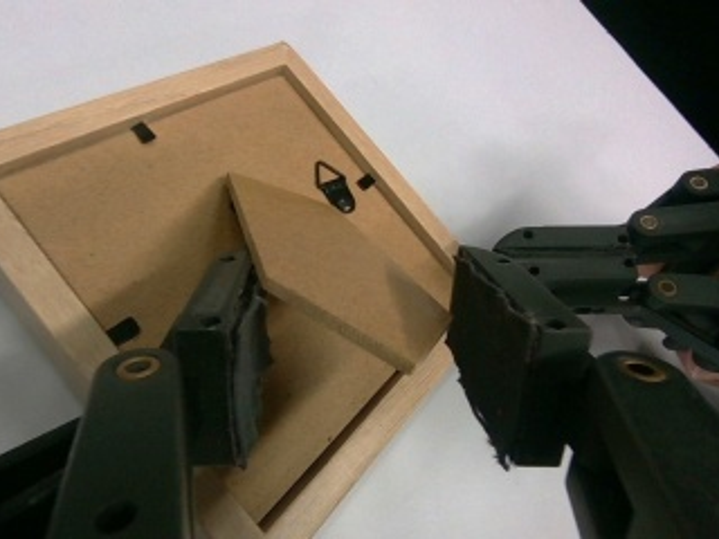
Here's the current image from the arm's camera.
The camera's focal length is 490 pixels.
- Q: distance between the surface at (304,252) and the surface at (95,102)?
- about 78 millimetres
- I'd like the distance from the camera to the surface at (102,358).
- about 102 millimetres
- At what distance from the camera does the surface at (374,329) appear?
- about 84 millimetres
